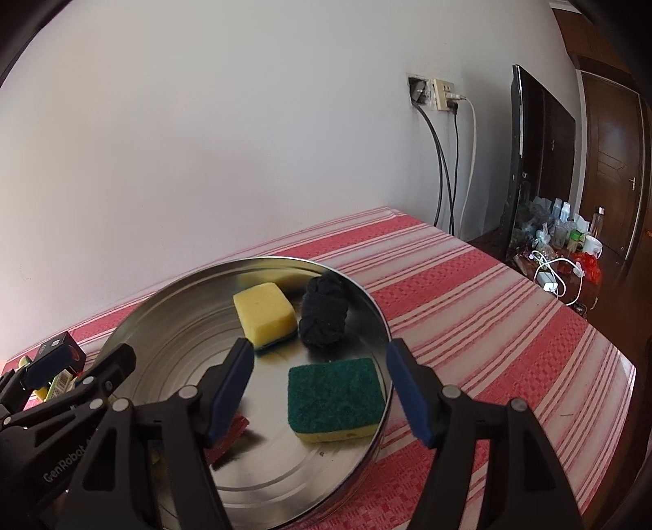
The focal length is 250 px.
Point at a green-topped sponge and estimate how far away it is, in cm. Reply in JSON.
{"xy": [334, 398], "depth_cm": 15.5}
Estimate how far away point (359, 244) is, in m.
0.399
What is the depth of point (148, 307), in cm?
22.8
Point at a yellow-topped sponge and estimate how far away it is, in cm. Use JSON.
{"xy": [265, 312], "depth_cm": 23.9}
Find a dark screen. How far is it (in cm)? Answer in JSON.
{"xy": [518, 163], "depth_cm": 41.6}
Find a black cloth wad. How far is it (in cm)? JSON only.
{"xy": [324, 314], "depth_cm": 21.1}
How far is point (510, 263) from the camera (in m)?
0.601
